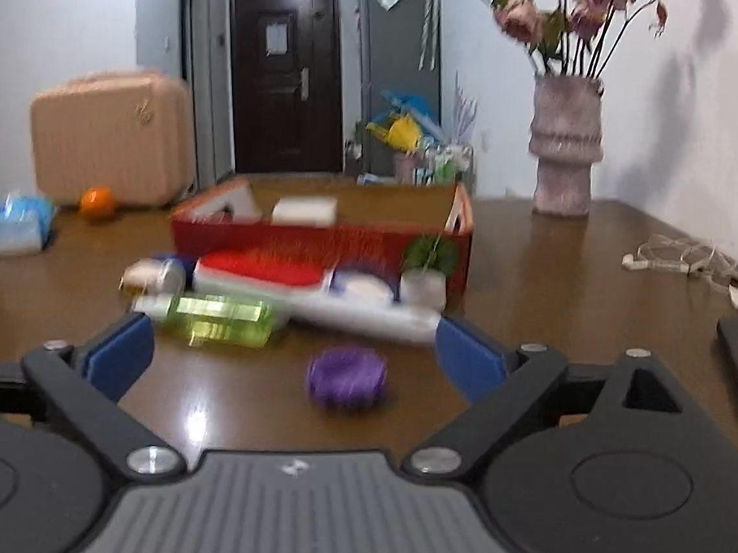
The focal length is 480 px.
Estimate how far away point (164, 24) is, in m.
3.317
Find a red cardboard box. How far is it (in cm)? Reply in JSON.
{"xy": [372, 234], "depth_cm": 47.4}
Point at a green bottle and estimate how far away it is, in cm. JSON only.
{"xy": [199, 318], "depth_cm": 39.5}
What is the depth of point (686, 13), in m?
0.549
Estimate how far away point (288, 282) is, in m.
0.408
